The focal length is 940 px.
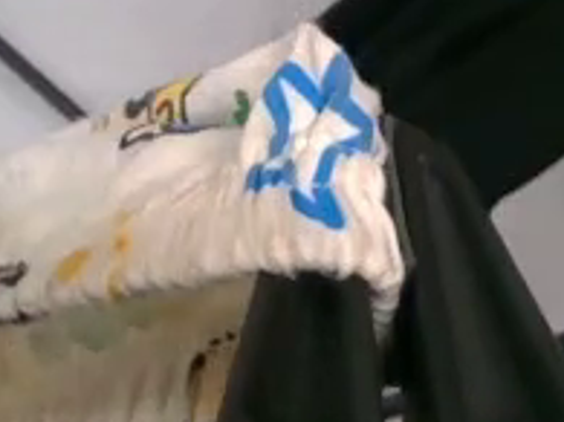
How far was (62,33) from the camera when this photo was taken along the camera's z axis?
1143 mm

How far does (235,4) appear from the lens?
4.217ft

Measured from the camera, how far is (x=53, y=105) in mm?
1098

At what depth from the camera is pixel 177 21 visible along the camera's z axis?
123.0 cm

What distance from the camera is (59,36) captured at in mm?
1139
